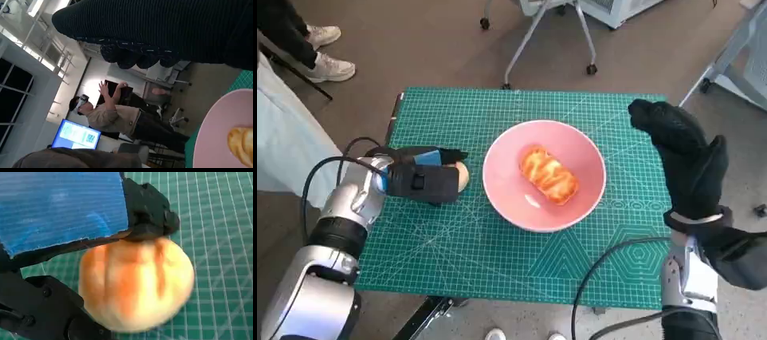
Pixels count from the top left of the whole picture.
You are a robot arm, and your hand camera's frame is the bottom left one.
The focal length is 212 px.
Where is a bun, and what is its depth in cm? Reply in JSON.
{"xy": [135, 284], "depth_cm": 12.4}
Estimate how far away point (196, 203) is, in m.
0.20
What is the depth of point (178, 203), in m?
0.21
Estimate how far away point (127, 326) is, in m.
0.13
